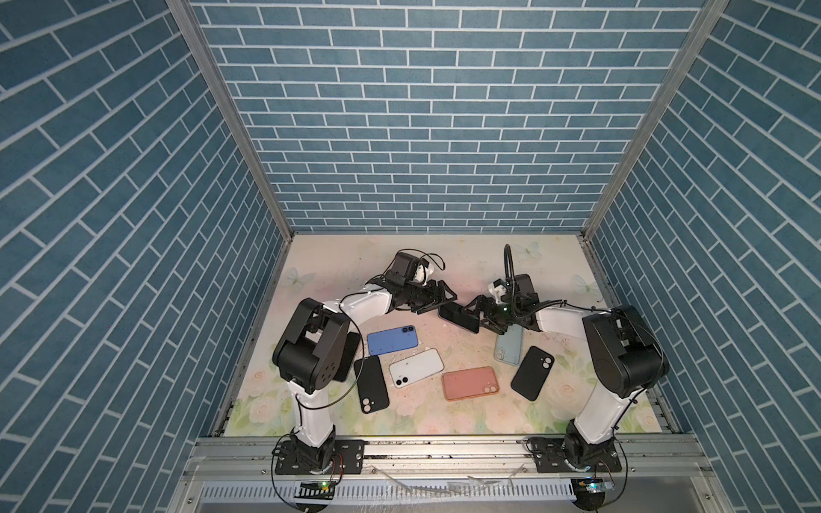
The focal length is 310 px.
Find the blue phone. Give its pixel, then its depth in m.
(384, 341), 0.954 m
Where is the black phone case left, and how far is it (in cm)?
(372, 386), 85.9 cm
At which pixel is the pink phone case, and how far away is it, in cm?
(466, 383), 87.1 cm
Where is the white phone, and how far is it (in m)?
(423, 364), 0.902 m
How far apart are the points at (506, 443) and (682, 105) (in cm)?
98.1
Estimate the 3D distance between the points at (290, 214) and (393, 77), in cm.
65.4
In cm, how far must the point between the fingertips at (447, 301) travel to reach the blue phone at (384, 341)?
23.0
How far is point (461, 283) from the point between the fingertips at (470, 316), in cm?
15.8
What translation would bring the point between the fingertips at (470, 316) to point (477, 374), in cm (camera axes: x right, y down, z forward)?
0.9, 14.9, -7.3
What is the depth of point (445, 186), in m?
1.10
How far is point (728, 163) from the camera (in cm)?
69.2
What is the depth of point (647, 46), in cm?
78.7
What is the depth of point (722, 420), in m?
0.71
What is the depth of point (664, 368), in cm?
50.3
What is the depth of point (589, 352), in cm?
54.4
